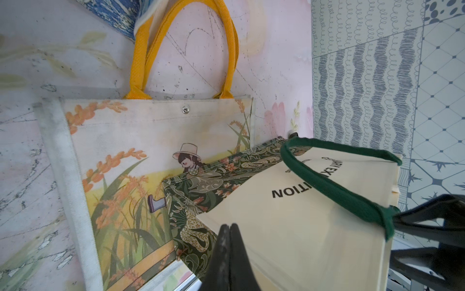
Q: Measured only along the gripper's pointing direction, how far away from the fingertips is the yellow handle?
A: The approach-axis offset between the TCP and the yellow handle is 6.3 inches.
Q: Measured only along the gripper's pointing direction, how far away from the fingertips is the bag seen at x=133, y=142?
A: The approach-axis offset between the TCP and the bag seen at x=133, y=142 is 4.9 inches.
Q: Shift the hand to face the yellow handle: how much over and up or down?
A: The planar move that aligns the end effector with the yellow handle is 4.2 inches left and 3.0 inches up.
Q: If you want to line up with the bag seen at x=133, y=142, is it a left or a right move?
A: Horizontally, the bag seen at x=133, y=142 is offset from the gripper to the left.
